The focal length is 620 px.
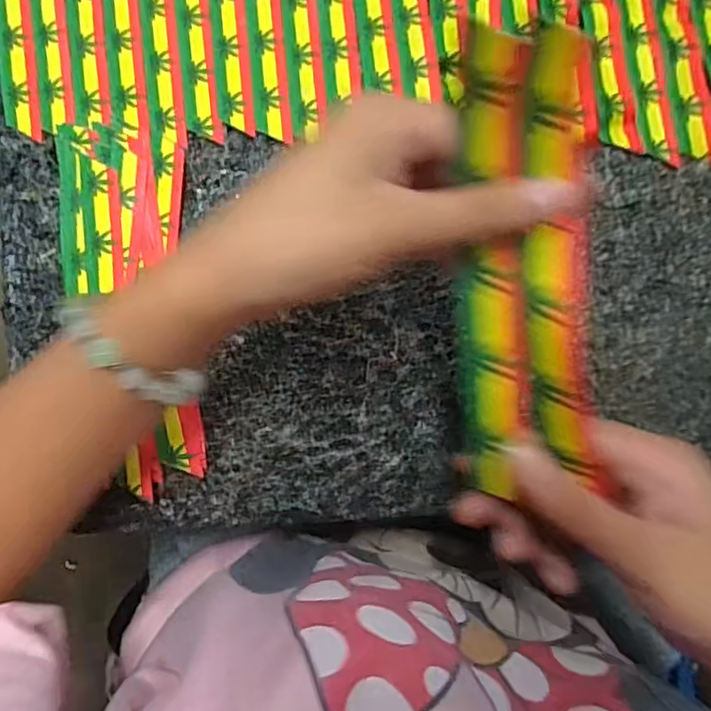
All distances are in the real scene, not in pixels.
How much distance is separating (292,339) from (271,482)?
0.076 m

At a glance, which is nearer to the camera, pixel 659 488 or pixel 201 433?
pixel 659 488

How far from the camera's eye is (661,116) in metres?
0.353

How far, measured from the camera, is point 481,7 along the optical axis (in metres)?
0.347

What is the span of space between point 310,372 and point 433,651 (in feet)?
0.474

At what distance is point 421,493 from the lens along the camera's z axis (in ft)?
1.093

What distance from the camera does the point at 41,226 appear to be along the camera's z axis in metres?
0.316

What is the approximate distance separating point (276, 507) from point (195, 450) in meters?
0.053

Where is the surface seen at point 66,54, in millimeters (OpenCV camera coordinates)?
(-160, -166, 321)

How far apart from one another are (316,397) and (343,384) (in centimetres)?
1.6

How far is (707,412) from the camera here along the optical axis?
0.350 m

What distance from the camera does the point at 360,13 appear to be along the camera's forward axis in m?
0.342

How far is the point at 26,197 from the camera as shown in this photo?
0.316 metres

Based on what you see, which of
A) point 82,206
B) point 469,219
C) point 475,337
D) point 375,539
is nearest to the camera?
point 469,219

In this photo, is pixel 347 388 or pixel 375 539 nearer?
pixel 347 388

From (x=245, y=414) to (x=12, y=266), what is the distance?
0.494 feet

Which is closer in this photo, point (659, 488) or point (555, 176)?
point (555, 176)

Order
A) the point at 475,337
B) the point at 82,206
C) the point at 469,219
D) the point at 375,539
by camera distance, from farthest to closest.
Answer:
1. the point at 375,539
2. the point at 82,206
3. the point at 475,337
4. the point at 469,219

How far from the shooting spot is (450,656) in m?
0.245

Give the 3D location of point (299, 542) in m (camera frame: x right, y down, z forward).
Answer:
(-0.033, 0.105, 0.347)

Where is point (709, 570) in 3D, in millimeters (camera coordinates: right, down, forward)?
(123, 76, 241)

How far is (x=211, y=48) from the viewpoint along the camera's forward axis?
1.087 ft

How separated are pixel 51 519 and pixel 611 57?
1.187 feet
